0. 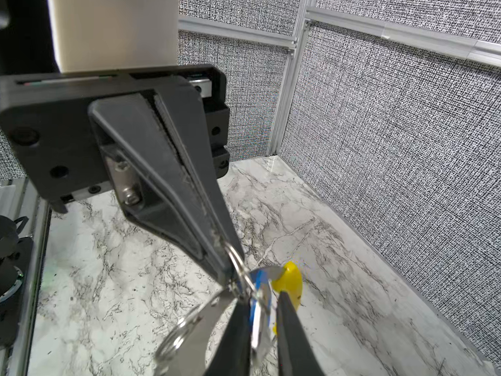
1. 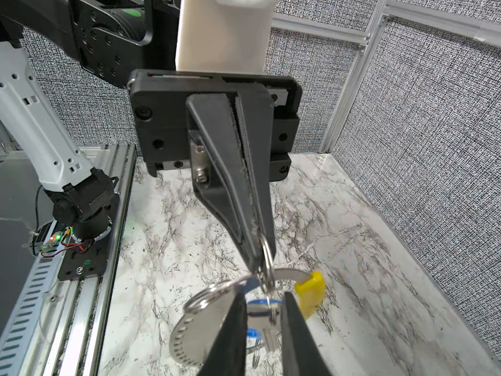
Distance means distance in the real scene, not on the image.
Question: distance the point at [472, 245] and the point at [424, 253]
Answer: Somewhere around 11.9 cm.

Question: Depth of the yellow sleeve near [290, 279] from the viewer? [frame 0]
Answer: The depth is 11.9 cm.

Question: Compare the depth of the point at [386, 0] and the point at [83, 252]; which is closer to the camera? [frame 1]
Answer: The point at [83, 252], I think.

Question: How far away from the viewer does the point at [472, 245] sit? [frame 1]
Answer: The camera is 48.7 cm from the point at [472, 245].

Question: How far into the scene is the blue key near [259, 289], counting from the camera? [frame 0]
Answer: Close to 8.7 cm.

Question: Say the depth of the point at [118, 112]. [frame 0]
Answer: Approximately 9.1 cm.

